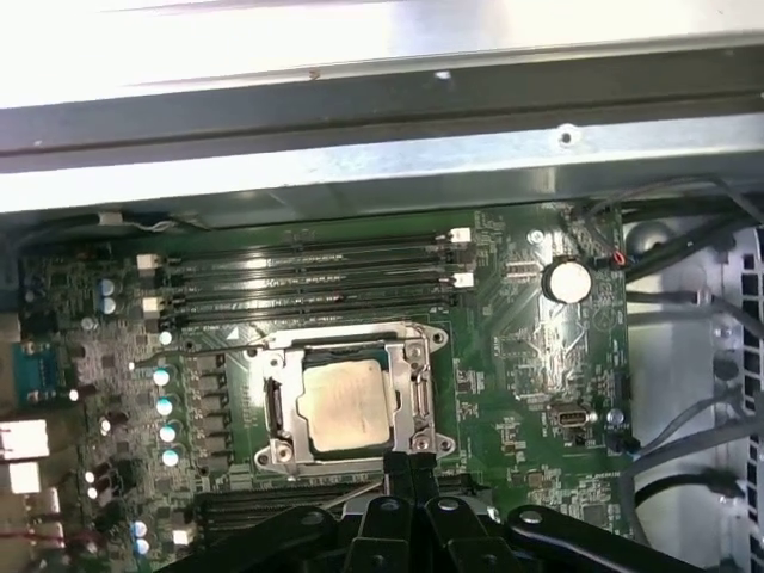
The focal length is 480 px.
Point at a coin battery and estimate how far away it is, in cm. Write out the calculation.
Location: (567, 281)
Edge pixels: (542, 282), (592, 282)
Size in pixels = 592 - 542 = 50 px
True size ~ 2.4 cm
Depth = focal length * true size / size in pixels = 480 * 2.4 / 50 = 23.0 cm
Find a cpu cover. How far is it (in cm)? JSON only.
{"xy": [426, 387], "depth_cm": 23.5}
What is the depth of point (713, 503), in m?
0.256
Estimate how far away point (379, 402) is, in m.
0.233
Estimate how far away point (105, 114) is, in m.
0.086
